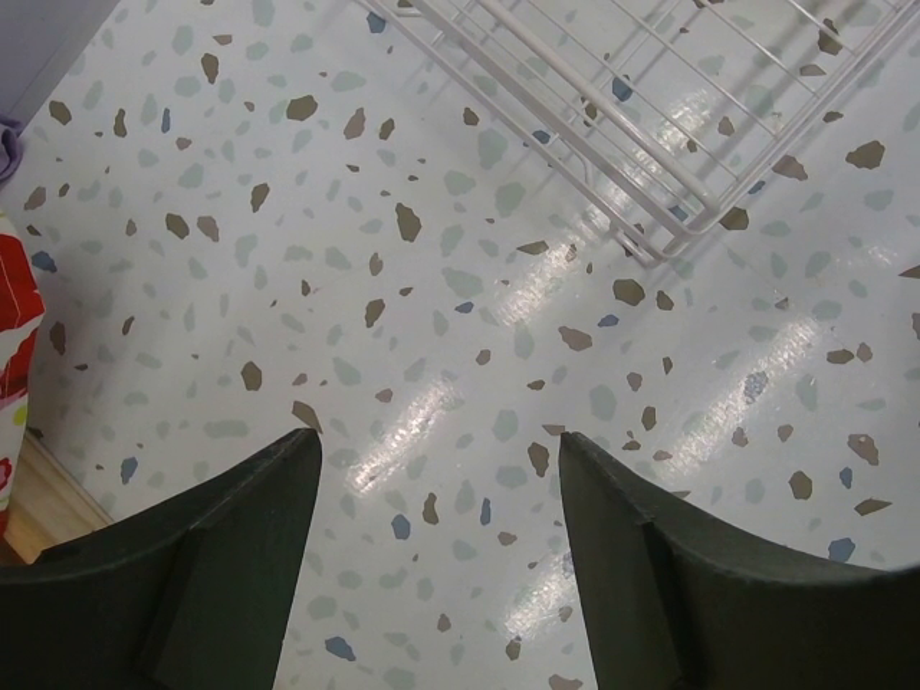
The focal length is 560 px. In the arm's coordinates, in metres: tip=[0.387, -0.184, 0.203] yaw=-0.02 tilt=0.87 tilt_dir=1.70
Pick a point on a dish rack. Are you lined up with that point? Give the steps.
Dish rack: at (663, 107)
Going straight down, the gripper lands at: (508, 395)
Offset right in the picture ~ 0.090 m
Offset up in the picture ~ 0.168 m
Picture right, in the arm's axes = (cos(yaw), sin(yaw)) = (cos(-0.02), sin(-0.02)) = (1.000, -0.020)
Picture up, in the arm's axes = (-sin(yaw), cos(yaw)) = (0.020, 1.000)
Move = offset right * picture right + offset up * picture up = 0.090 * (1.000, -0.020) + 0.168 * (0.020, 1.000) = (0.093, 0.166) m
Goal = tip + move = (0.387, -0.184) + (0.093, 0.166) = (0.480, -0.018) m
Length of the move = sqrt(0.093**2 + 0.166**2) = 0.190 m
Lined up (within 0.02 m)? 0.190 >= 0.02, so no
